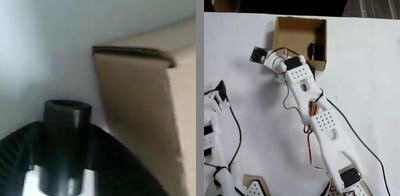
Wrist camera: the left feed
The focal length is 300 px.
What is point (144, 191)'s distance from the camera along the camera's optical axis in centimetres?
9.4

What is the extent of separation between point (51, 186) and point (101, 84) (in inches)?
2.20

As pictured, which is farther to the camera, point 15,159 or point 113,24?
point 113,24

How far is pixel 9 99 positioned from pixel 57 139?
0.114 feet

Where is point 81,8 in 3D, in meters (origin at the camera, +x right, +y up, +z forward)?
(-0.008, 0.043, 0.144)

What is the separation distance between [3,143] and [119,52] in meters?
0.063

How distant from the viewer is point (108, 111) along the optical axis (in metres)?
0.159

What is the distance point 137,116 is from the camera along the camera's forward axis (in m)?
0.133

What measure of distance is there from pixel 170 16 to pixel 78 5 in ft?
0.164

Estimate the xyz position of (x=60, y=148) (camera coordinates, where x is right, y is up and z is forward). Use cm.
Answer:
(-1.6, -2.1, 12.7)

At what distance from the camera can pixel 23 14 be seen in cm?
13.5

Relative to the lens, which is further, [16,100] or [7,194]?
[16,100]

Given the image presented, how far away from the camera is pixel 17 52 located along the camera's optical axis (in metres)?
0.138

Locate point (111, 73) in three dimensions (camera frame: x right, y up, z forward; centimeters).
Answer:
(0.6, 1.1, 14.1)

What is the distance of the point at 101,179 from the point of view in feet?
0.324

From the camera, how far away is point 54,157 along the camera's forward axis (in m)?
0.129

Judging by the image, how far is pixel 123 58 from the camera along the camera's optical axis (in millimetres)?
127

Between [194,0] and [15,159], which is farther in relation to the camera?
[194,0]

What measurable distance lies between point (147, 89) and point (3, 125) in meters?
0.073

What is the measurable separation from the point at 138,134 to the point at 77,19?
6.1 cm

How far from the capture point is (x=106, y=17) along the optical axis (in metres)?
0.149
